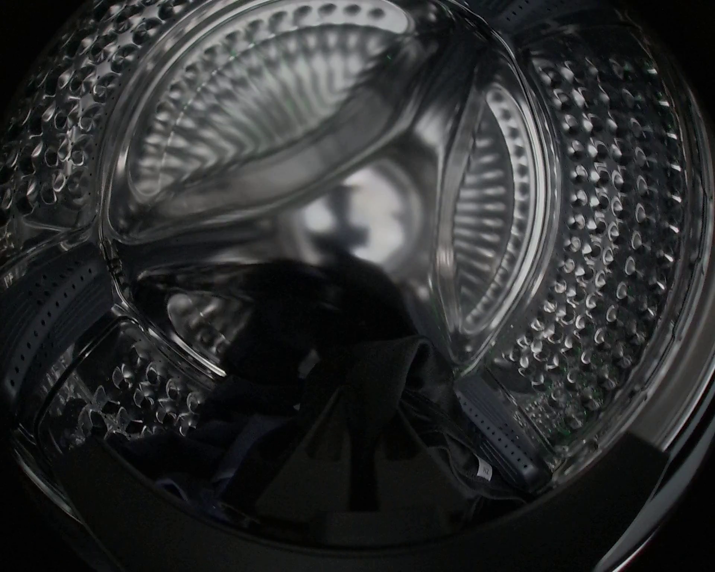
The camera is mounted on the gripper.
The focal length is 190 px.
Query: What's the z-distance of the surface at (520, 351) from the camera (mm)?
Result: 199 mm
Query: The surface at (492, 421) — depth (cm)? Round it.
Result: 16 cm
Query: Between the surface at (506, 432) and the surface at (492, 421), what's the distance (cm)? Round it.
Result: 2 cm
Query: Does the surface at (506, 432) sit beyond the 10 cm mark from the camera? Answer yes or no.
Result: Yes
